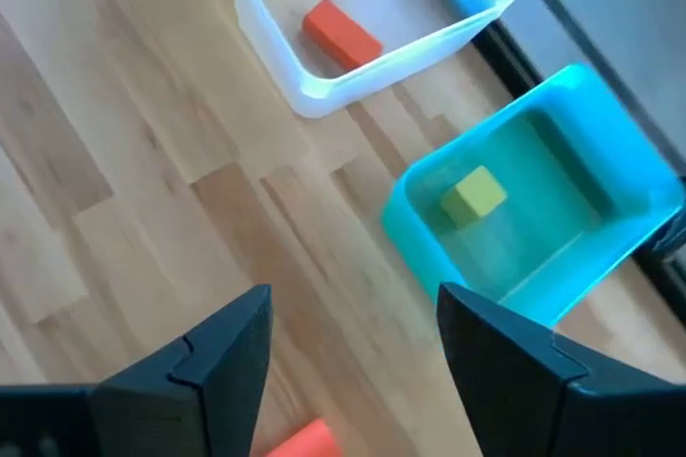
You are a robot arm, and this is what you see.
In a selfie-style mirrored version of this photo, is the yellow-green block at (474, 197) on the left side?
yes
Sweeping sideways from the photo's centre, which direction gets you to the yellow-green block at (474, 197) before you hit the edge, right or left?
right
